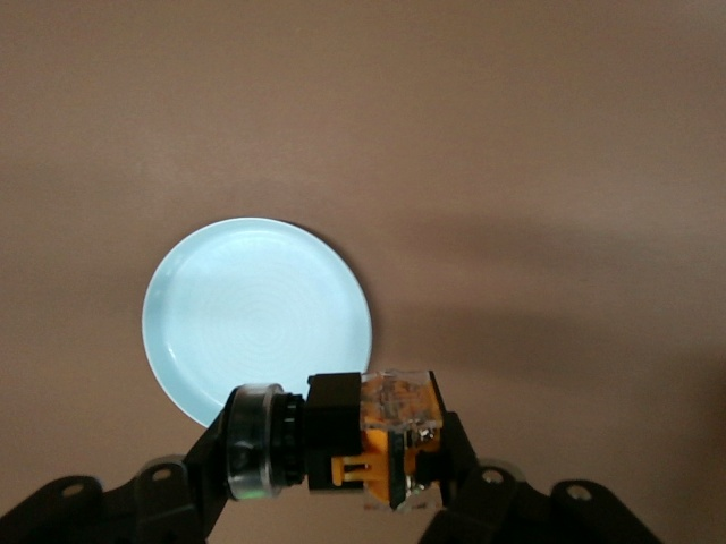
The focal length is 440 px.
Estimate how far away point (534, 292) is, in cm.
34.8
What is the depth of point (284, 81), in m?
0.33
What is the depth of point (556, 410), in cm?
36.3
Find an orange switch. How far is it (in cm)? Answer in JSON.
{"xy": [391, 426], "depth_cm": 12.3}
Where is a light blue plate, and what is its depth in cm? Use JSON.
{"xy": [250, 305], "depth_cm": 35.5}
